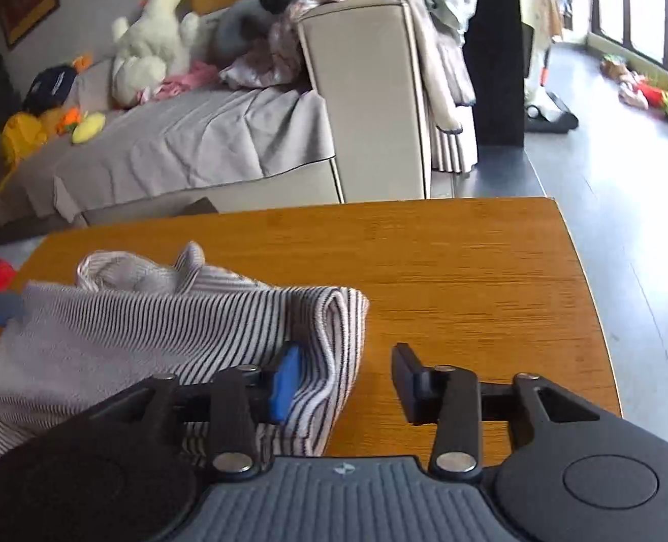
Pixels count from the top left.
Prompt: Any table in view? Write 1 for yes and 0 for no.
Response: 1

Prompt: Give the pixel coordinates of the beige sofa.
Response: <239, 141>

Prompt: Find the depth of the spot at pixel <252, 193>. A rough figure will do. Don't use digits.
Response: one thousand twenty-seven millimetres

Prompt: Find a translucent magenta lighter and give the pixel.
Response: not in frame

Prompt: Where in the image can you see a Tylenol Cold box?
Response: not in the image

